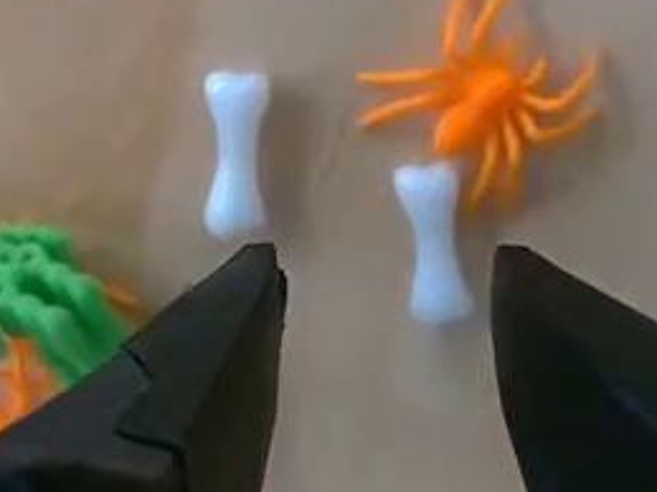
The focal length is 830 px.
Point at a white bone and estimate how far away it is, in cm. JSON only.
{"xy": [239, 90], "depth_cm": 12.1}
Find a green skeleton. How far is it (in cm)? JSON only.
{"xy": [19, 292], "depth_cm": 11.8}
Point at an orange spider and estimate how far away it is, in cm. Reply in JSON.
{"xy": [485, 97], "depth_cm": 11.8}
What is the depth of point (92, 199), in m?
0.128
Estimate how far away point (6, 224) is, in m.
0.129
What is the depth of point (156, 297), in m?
0.130
